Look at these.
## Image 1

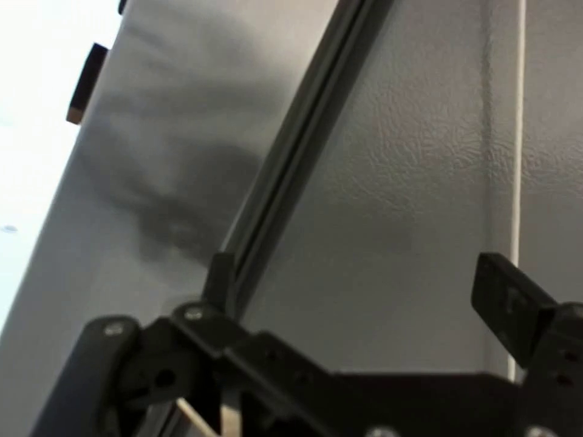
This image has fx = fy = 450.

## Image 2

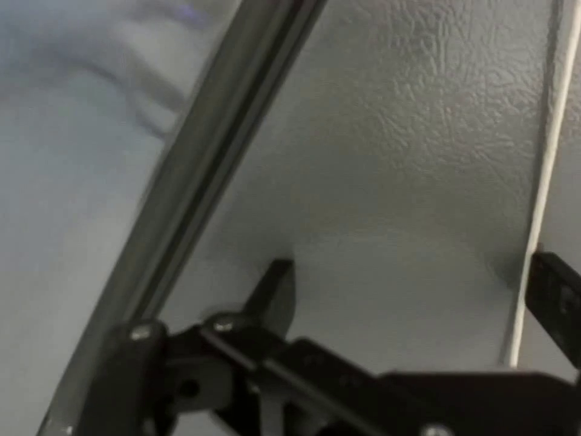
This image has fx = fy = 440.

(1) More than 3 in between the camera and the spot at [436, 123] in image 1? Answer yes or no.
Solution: yes
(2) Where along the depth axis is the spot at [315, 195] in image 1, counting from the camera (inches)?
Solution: 7.1 in
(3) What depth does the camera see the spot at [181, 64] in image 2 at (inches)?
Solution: 4.9 in
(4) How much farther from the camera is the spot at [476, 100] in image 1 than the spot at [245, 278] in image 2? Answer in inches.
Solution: 1.2 in
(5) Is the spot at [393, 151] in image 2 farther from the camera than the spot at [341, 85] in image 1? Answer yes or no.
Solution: no
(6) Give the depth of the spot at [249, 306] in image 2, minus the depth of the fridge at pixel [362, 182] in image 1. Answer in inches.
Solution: -2.4 in
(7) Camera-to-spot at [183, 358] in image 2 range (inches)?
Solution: 3.9 in
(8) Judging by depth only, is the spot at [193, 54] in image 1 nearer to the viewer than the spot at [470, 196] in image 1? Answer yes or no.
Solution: yes
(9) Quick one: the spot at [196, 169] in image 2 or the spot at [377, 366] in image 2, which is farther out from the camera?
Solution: the spot at [377, 366] in image 2
